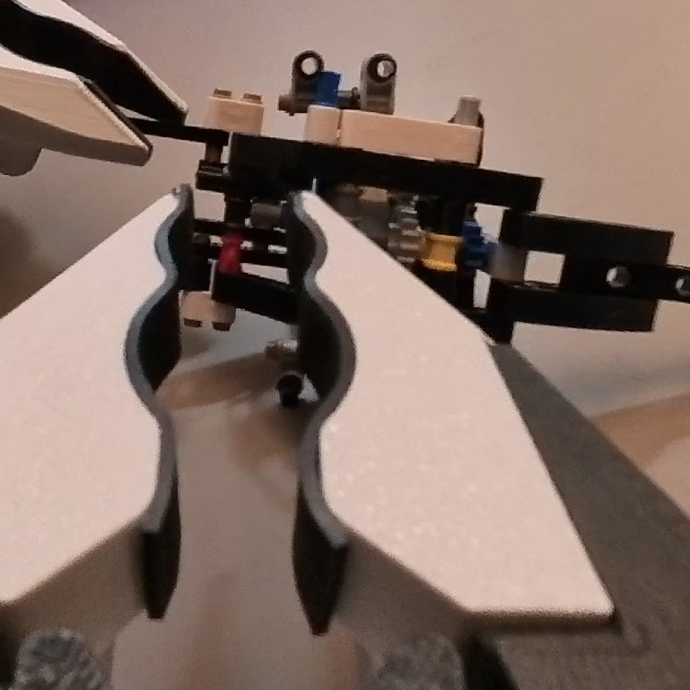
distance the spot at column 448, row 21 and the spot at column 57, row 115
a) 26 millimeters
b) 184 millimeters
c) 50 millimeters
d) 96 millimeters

b)

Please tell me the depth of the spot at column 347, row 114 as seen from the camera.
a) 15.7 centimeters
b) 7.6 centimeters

a)

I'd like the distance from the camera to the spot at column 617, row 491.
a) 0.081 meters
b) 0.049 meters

a)

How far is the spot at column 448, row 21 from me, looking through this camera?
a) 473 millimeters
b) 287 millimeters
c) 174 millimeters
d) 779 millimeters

b)

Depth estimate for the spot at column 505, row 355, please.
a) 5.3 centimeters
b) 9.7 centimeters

b)

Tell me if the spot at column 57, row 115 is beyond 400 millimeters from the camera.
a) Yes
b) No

b)

